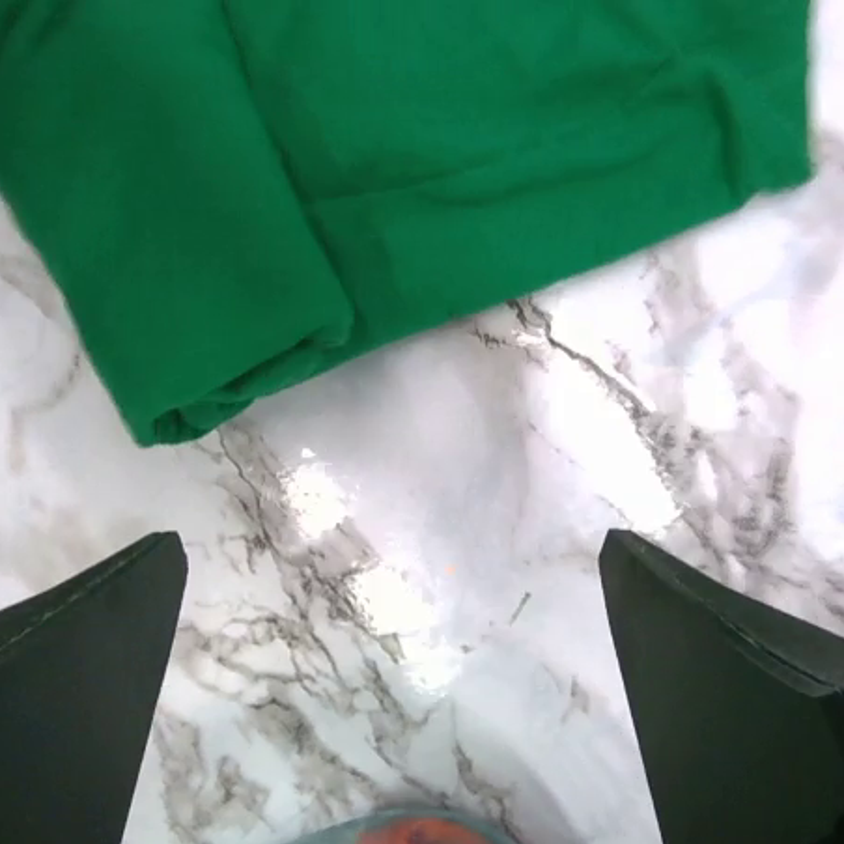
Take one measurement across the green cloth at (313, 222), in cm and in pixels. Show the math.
Physical size ≈ 21.8 cm
Endpoints: (17, 222), (704, 222)
Size in the image = 704 - 17 = 687 px
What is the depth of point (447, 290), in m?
0.243
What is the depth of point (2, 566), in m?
0.274
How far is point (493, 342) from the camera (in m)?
0.248
